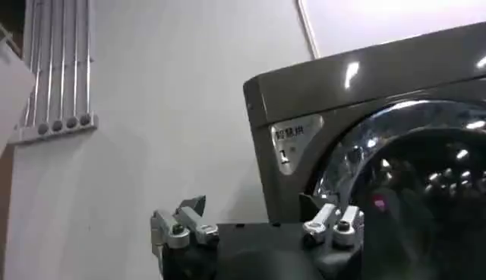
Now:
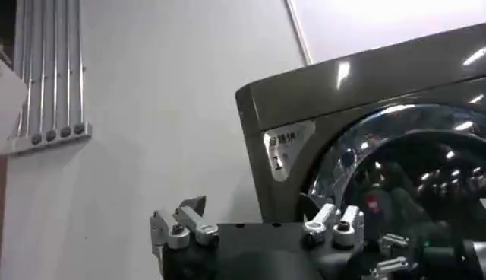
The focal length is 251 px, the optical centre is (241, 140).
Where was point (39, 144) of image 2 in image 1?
[45, 134]
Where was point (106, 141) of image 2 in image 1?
[112, 132]
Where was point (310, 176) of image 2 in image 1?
[317, 172]
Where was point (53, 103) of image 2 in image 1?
[60, 93]
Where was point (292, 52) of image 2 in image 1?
[301, 50]
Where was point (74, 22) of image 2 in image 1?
[83, 13]
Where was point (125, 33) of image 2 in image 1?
[133, 25]
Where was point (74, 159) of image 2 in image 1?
[80, 150]
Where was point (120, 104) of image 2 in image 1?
[126, 96]
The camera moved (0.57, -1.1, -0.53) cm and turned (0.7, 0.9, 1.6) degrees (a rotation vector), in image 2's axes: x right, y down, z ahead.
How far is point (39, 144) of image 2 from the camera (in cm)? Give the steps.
Same point in image 1: (45, 134)
Lens distortion: small
Corrected for the turn = (45, 134) rotated by (-0.7, -0.9, -1.6) degrees = (39, 143)
Parallax in y = 143 − 144 = -1 px, too small to triangulate
Depth ≈ 155.5 cm
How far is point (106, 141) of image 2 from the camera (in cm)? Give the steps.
Same point in image 1: (112, 132)
Lens distortion: small
Corrected for the turn = (112, 132) rotated by (-0.7, -0.9, -1.6) degrees = (107, 139)
Parallax in y = 139 − 141 = -2 px, too small to triangulate
Depth ≈ 154.3 cm
